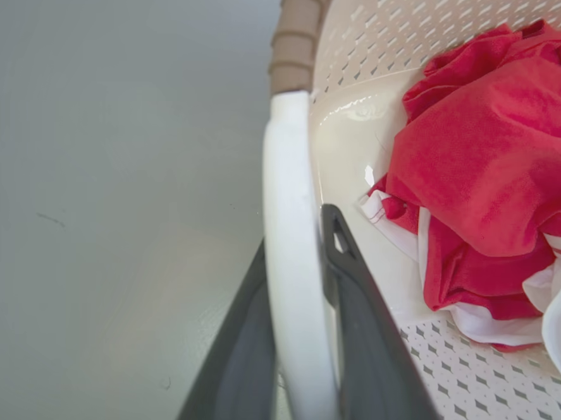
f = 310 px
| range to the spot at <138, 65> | 10.7 inches |
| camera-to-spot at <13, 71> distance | 11.5 inches |
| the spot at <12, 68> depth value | 11.5 inches |
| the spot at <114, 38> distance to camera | 11.0 inches |
